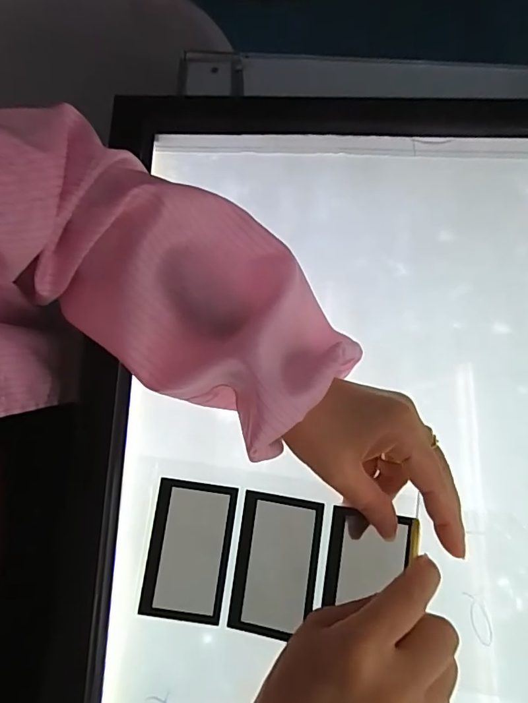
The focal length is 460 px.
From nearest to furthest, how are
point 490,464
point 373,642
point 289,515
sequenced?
1. point 373,642
2. point 289,515
3. point 490,464

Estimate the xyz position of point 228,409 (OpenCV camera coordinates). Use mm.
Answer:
(-26, 41, 329)

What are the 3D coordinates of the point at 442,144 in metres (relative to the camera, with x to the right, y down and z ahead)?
(0.154, -0.179, 0.401)

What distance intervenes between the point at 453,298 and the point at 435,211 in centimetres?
7.6

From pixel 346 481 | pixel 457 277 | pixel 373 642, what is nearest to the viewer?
pixel 373 642

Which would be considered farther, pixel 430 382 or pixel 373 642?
pixel 430 382

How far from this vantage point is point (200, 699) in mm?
280

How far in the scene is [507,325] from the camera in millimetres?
356

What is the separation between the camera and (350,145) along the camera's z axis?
402mm

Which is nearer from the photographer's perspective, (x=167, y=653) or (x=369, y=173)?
(x=167, y=653)

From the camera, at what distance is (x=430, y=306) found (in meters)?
0.36

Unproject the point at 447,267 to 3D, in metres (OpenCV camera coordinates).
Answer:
(0.147, -0.067, 0.371)

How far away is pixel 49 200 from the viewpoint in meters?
0.28

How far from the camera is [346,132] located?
15.84 inches

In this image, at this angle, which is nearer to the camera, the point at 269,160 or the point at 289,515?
the point at 289,515

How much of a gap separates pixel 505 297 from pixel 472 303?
0.085ft

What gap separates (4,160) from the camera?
26.2 centimetres

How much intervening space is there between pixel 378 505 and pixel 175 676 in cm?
16.4

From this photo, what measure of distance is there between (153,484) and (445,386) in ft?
0.72

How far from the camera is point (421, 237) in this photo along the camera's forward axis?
0.38m

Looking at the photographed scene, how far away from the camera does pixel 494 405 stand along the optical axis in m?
0.34

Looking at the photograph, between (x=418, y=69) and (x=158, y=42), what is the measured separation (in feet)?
1.81

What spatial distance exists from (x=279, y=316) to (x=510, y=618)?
0.804ft
